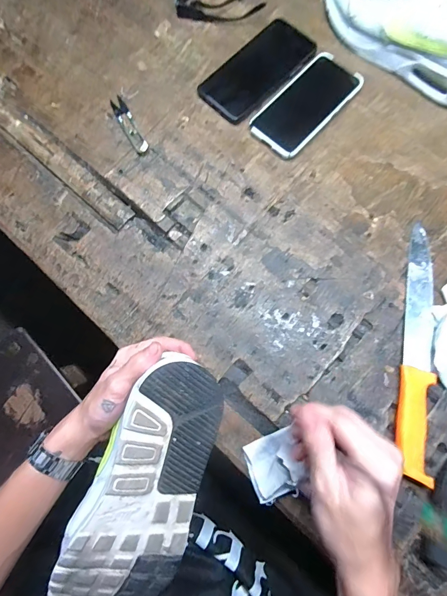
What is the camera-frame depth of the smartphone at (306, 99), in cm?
44.6
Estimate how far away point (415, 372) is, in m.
0.365
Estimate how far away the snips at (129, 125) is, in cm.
44.7
